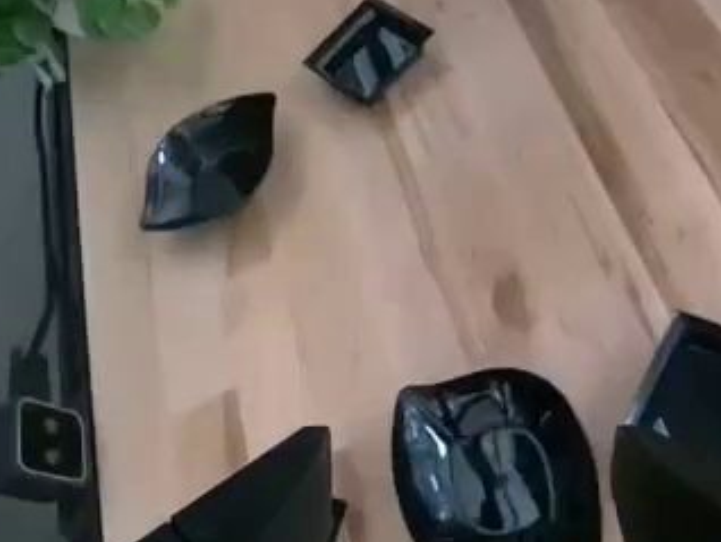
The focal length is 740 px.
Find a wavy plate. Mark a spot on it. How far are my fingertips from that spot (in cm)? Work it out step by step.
Where the fingertips would meet: at (484, 451), depth ≈ 10.9 cm
Wavy plate: at (495, 475), depth ≈ 31.0 cm
Ahead = object depth − fingertip depth = 31.0 − 10.9 = 20.1 cm
Right of the fingertips ≈ 2.4 cm
Down from the fingertips ≈ 4.4 cm
Distance = √(ahead² + right² + down²) = √(20.1² + 2.4² + 4.4²) = 20.7 cm
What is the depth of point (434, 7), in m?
0.460
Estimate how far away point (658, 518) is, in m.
0.089
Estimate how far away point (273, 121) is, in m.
0.441
